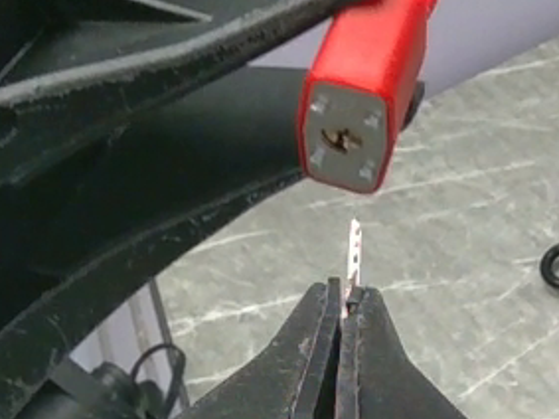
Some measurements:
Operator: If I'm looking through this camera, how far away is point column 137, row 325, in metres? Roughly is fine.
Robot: It's about 0.69 m away.
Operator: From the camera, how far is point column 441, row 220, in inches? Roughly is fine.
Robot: Estimated at 26 in.
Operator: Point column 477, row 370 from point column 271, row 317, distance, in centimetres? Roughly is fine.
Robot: 17 cm
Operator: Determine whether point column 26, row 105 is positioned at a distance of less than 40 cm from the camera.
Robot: Yes
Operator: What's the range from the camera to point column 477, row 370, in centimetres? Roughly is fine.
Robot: Looks like 55 cm.
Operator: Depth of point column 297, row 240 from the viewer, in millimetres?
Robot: Looks like 695 mm.
